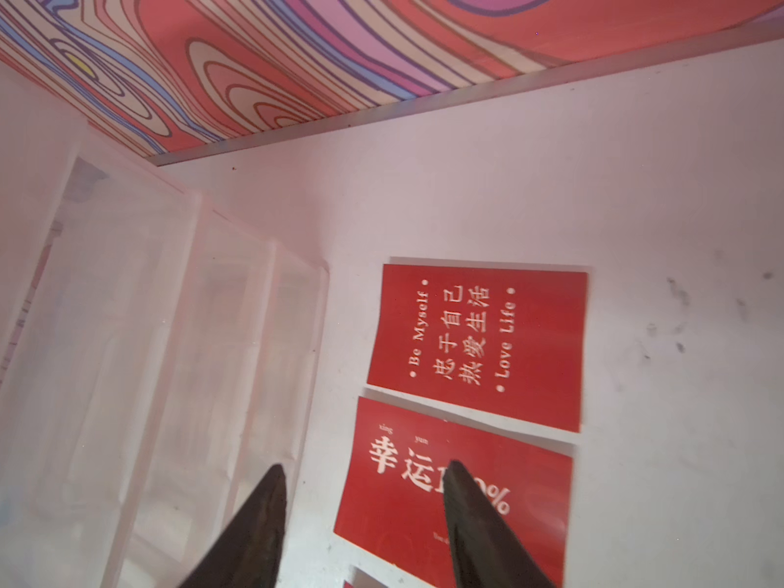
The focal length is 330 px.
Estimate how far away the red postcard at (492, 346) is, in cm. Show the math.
Actual span ≈ 14.5 cm
Edge pixels: (375, 341), (582, 351)
Span in pixels = √((582 - 375)² + (351 - 341)²) = 207 px
Depth = focal length × actual span / span in pixels = 330 × 14.5 / 207 = 23.1 cm
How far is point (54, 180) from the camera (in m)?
0.151
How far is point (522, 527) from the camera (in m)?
0.199
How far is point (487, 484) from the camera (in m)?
0.212
